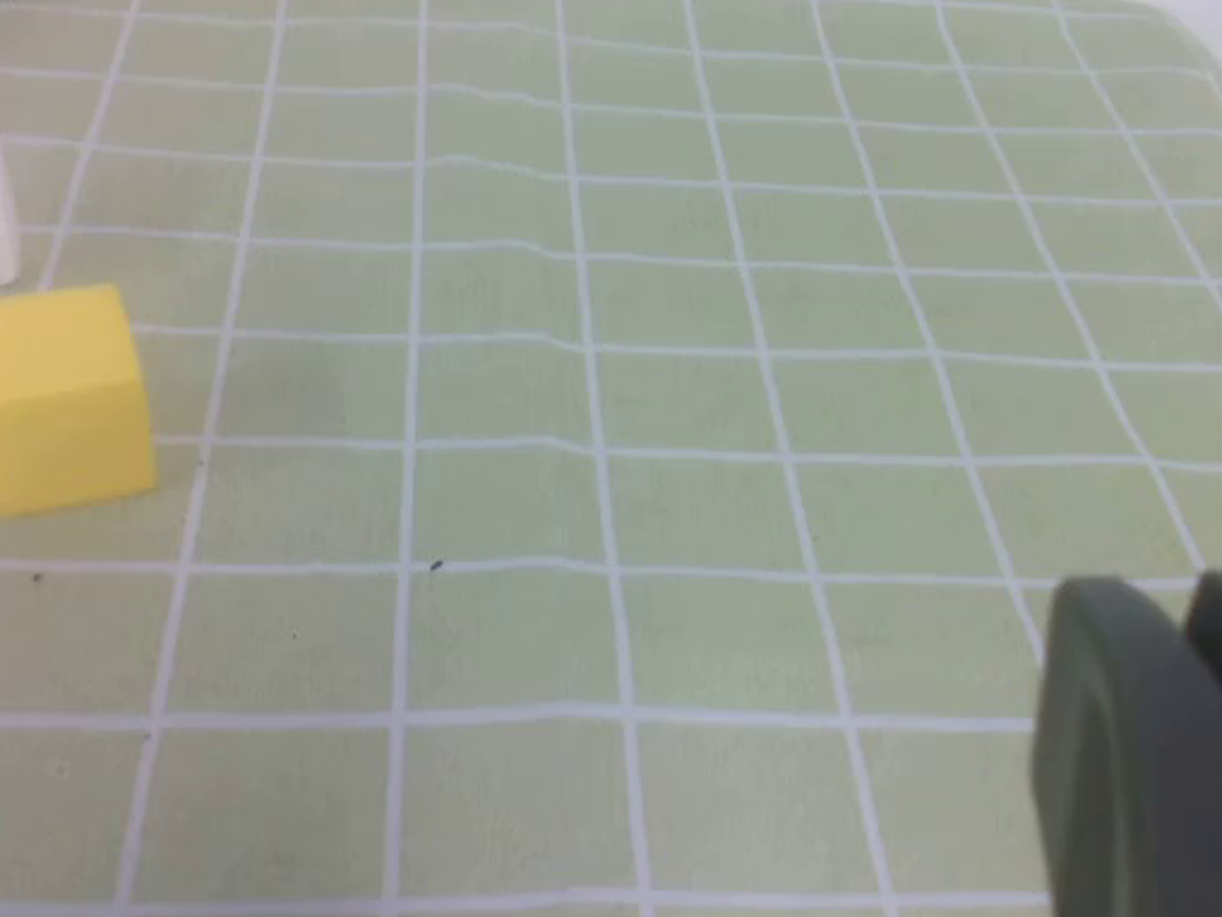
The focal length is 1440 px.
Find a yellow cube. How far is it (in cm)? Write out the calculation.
Pixel: (49, 378)
Endpoints: (35, 294), (72, 502)
Span in pixels = √((72 - 35)² + (502 - 294)²) = 211 px
Physical span ≈ 4.8 cm
Depth = focal length × physical span / span in pixels = 1440 × 4.8 / 211 = 32.8 cm
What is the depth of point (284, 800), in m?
0.28
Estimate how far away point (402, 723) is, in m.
0.30
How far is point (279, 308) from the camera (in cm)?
39.3
